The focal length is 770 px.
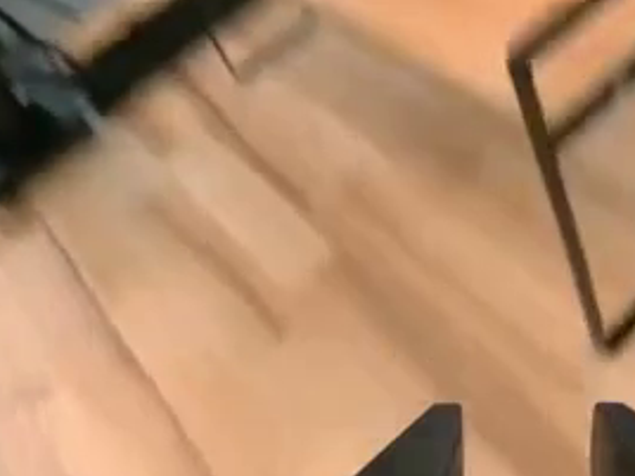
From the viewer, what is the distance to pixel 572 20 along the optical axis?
0.244m

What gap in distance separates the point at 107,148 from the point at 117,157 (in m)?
0.018

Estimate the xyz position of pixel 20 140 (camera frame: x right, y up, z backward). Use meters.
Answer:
(-0.232, 0.076, -0.683)

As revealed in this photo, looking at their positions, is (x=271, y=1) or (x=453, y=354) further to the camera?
(x=271, y=1)

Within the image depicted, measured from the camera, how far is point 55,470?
1.539ft

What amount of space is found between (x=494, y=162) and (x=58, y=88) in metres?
0.393

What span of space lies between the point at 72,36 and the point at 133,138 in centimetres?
18.3

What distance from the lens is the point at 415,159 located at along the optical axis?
1.659 feet

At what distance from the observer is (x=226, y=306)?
495 mm

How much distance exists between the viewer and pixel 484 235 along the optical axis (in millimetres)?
440

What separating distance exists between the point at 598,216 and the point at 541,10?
0.149 meters

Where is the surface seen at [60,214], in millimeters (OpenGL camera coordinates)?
(-189, 16, -634)

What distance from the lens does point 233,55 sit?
678 mm

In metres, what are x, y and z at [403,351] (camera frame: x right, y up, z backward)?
(0.047, -0.061, -0.413)

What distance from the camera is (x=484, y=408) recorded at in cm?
37.0

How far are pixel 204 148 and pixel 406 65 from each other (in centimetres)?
30.4

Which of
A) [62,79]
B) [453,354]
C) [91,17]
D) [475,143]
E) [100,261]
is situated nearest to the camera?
[453,354]

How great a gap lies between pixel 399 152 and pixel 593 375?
21.7 centimetres

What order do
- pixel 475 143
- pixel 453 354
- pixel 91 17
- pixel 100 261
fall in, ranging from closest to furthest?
1. pixel 453 354
2. pixel 475 143
3. pixel 100 261
4. pixel 91 17

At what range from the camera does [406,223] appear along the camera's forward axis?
18.62 inches

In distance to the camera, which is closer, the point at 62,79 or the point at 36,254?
the point at 36,254

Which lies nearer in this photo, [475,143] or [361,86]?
[475,143]

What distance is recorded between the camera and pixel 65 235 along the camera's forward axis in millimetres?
613
